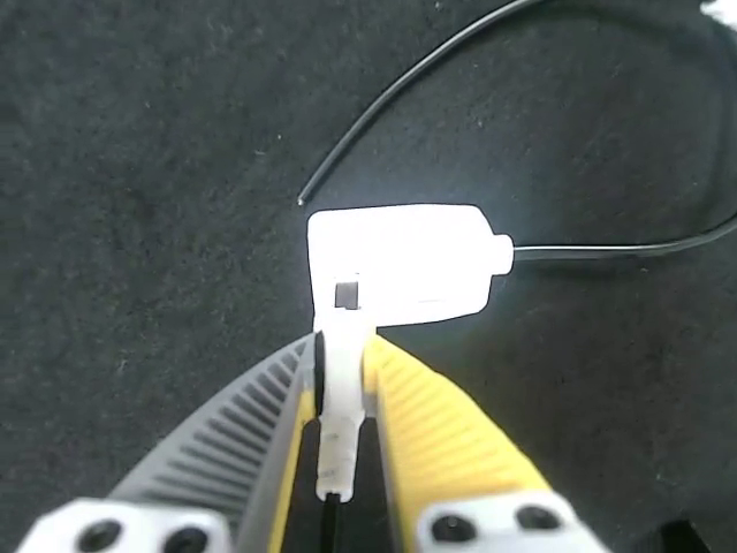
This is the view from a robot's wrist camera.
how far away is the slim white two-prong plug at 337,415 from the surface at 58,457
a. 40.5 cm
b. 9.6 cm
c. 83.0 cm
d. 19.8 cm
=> b
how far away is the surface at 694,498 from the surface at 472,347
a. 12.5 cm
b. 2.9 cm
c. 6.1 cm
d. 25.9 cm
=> a
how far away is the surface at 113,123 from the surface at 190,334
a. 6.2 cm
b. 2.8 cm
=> a
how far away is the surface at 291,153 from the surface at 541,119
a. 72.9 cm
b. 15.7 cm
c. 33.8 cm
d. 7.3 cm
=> d
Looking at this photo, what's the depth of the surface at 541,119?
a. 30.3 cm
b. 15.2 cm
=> b
